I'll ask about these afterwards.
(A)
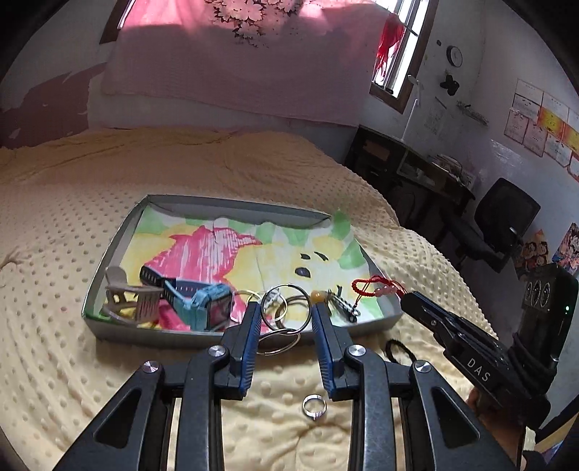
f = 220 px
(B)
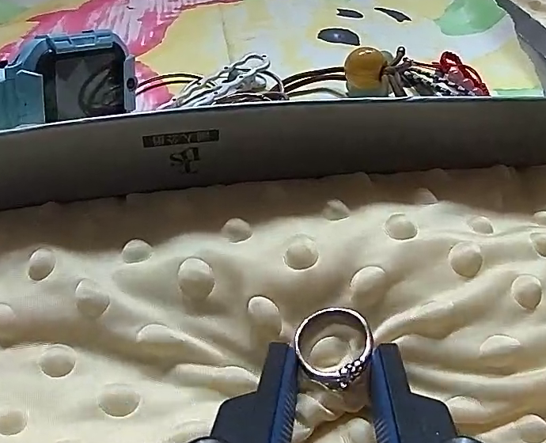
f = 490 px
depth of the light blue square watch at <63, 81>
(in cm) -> 14.4
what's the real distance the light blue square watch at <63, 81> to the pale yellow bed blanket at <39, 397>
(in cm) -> 9.7
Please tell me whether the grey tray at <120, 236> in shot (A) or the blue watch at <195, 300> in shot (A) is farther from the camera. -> grey tray
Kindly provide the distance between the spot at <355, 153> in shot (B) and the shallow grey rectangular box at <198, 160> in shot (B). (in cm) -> 5.0
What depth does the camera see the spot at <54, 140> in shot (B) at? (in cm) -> 13.3
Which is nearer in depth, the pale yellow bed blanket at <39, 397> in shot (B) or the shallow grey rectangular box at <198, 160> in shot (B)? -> pale yellow bed blanket
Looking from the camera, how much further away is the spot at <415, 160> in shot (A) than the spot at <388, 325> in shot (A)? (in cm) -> 66.7
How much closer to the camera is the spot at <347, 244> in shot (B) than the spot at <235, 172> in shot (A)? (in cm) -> 53.5
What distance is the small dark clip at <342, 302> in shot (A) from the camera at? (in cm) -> 26.1
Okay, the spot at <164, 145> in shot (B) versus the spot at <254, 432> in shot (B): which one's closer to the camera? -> spot at <254, 432> in shot (B)
